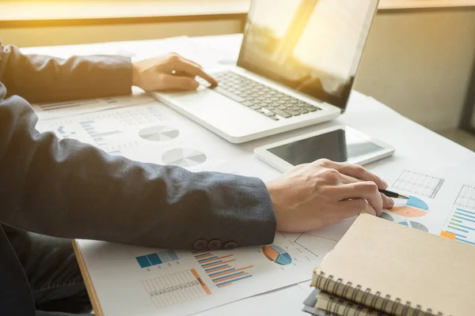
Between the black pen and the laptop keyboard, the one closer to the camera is the black pen.
